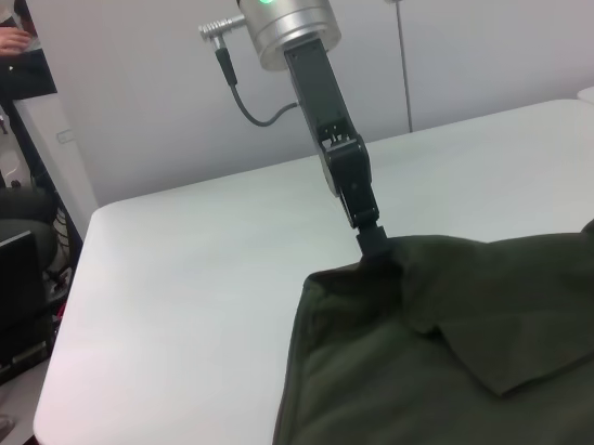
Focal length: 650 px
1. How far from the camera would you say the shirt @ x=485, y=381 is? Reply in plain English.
Roughly 364 millimeters.
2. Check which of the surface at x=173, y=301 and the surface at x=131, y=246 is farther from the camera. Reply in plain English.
The farther one is the surface at x=131, y=246.
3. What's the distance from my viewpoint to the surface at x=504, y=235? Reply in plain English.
It's roughly 517 millimeters from the lens.
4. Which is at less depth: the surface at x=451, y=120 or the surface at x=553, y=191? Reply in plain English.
The surface at x=553, y=191.
